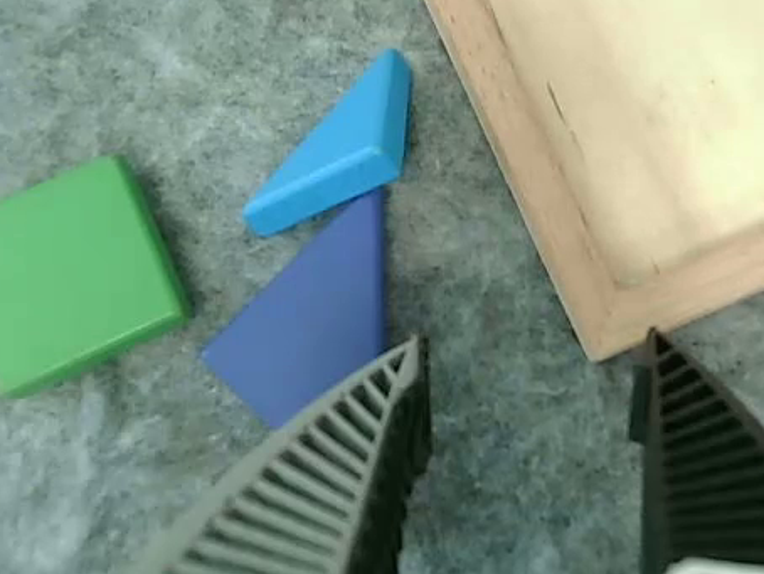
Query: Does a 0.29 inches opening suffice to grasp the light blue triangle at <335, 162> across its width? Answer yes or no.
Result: No
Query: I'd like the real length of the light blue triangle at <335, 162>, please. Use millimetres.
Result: close to 39 millimetres
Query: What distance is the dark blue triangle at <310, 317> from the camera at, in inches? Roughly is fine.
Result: That's 6 inches.
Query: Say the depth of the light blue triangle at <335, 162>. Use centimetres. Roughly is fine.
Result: 15 centimetres.
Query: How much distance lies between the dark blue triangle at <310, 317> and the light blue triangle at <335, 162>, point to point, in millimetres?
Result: Roughly 30 millimetres in a straight line.
